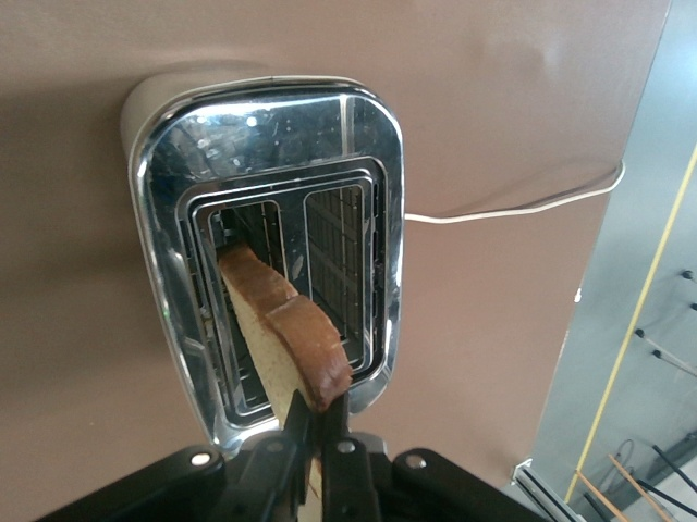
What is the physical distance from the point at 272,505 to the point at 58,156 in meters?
0.341

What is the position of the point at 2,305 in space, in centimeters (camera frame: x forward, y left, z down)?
(34.6, 28.9, 3.5)

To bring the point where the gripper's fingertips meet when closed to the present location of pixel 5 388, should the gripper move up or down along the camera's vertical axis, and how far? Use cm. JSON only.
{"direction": "down", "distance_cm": 5.3}

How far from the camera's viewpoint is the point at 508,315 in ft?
2.283

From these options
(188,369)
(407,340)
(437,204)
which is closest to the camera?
(188,369)

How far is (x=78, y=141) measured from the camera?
325 millimetres

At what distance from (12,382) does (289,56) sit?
0.383m

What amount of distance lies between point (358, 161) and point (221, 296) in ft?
0.355

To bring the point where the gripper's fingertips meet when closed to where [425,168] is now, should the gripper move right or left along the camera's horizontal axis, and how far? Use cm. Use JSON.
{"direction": "right", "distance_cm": 9.7}

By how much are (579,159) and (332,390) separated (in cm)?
61.6

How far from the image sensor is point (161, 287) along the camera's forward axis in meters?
0.221

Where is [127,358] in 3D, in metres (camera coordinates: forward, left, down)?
(0.417, 0.222, 0.095)

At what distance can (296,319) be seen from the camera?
0.494ft

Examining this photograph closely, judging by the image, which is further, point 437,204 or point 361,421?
point 361,421

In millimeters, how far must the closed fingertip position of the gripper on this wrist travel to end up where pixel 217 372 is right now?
116

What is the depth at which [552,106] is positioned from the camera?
1.792ft

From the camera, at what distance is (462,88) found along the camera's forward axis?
1.546ft

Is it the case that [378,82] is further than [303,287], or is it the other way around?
[378,82]

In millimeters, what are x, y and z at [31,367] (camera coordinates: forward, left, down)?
(376, 289, 94)

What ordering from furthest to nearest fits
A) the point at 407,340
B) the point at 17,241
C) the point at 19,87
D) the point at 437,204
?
the point at 407,340 → the point at 437,204 → the point at 17,241 → the point at 19,87

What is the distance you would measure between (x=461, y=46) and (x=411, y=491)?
0.461 metres

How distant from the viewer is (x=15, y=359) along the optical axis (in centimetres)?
36.8

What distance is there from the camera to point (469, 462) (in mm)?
848

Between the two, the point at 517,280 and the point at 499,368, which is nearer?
the point at 517,280

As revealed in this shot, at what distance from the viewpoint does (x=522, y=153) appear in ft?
1.826

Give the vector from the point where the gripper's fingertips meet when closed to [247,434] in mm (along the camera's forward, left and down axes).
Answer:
(118, 59, 56)

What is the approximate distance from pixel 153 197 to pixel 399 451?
25.43 inches
